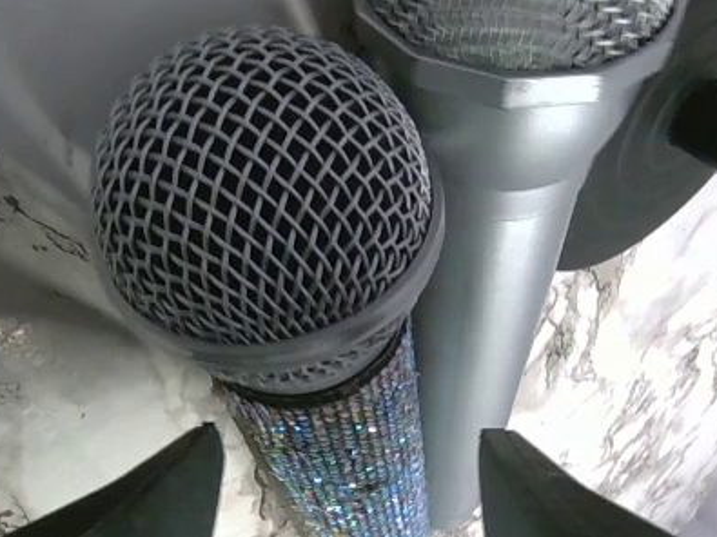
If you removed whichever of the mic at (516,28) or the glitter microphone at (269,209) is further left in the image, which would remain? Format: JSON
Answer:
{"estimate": "the mic"}
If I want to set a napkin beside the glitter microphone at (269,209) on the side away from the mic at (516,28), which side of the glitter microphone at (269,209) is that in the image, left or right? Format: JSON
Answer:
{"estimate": "left"}
